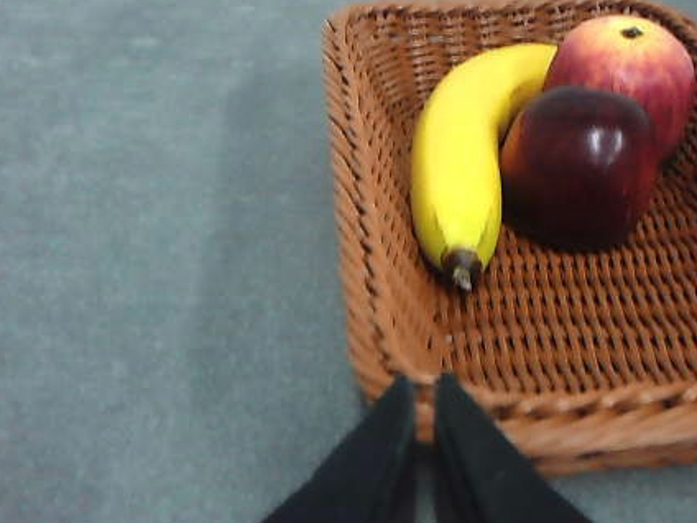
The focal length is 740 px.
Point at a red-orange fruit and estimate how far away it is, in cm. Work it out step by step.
Position in the image: (627, 69)
Edges: (572, 30), (685, 125)
Size in pixels = √((685 - 572)² + (125 - 30)²) = 148 px
Physical size ≈ 6.8 cm
Distance from the camera = focal length · physical size / size in pixels = 740 · 6.8 / 148 = 34.0 cm
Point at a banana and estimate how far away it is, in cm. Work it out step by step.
Position in the image: (462, 152)
Edges: (413, 137), (498, 163)
Size in pixels = √((498 - 413)² + (163 - 137)²) = 89 px
Physical size ≈ 4.0 cm
Distance from the camera = focal length · physical size / size in pixels = 740 · 4.0 / 89 = 33.3 cm
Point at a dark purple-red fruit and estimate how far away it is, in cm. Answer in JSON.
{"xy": [581, 163], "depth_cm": 28.8}
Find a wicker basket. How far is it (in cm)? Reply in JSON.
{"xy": [676, 367], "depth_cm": 26.8}
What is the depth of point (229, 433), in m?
0.25
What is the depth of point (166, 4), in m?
0.58
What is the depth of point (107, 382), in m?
0.27
